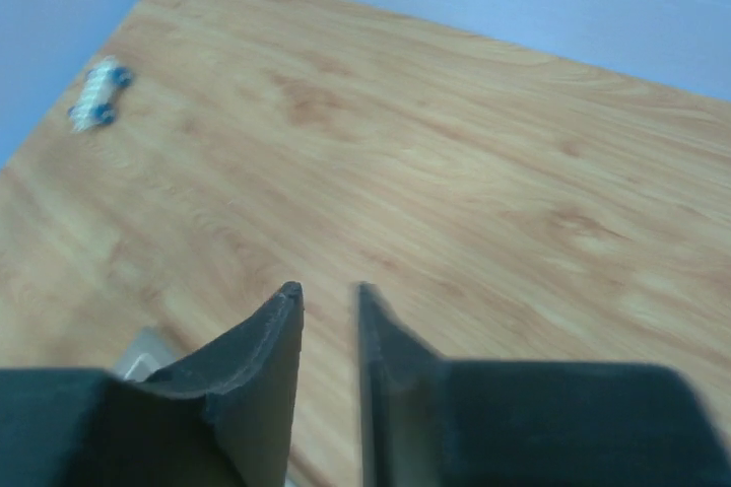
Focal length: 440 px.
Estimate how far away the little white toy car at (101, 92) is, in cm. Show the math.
Actual span ≈ 11.4 cm
Edge pixels: (84, 130), (117, 60)
Span in the image = √((117 − 84)² + (130 − 60)²) = 77 px
Depth = focal length × actual span / span in the image = 440 × 11.4 / 77 = 65.1 cm
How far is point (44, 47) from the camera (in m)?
0.670
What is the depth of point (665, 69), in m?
0.364
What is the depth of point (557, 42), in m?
0.405
